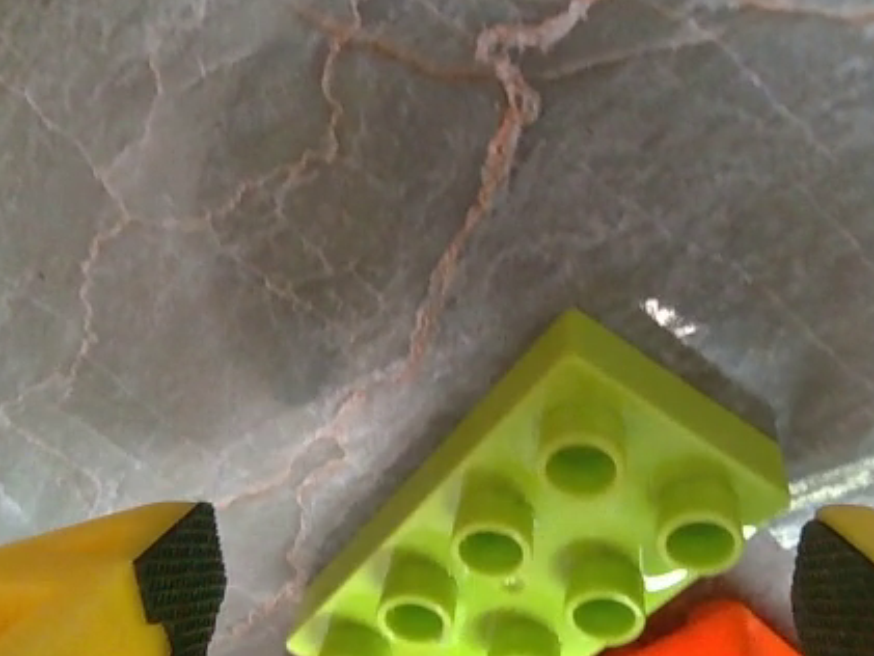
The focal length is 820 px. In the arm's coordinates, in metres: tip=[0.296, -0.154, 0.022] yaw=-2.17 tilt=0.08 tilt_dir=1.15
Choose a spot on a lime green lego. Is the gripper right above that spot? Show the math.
Lime green lego: pixel (538, 569)
Spot straight below the gripper: (506, 540)
Error right in the image ≈ 0.003 m
Error up in the image ≈ -0.006 m
Image right, in the arm's axes = (cos(yaw), sin(yaw)) = (cos(-2.17), sin(-2.17)) = (-0.564, -0.826)
Image up, in the arm's axes = (-sin(yaw), cos(yaw)) = (0.826, -0.564)
Move = error right × image right + error up × image up = 0.003 × (-0.564, -0.826) + (-0.006) × (0.826, -0.564) = (-0.007, 0.001) m
Goal = tip + move = (0.296, -0.154) + (-0.007, 0.001) = (0.289, -0.153) m
Distance to move = √((-0.007)² + 0.001²) = 0.007 m
Lined up (within 0.02 m)? 0.007 < 0.02, so yes
